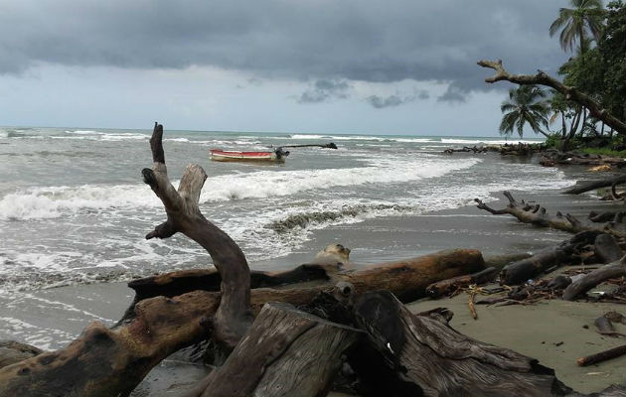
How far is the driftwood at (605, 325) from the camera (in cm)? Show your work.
Edge pixels: (601, 316), (611, 335)
Actual span ≈ 16.1 cm
Apparent span = √((611 − 601)² + (335 − 316)²) = 21 px
Focal length ≈ 530 px
Distance = focal length × actual span ÷ apparent span = 530 × 16.1 ÷ 21 = 406.3 cm
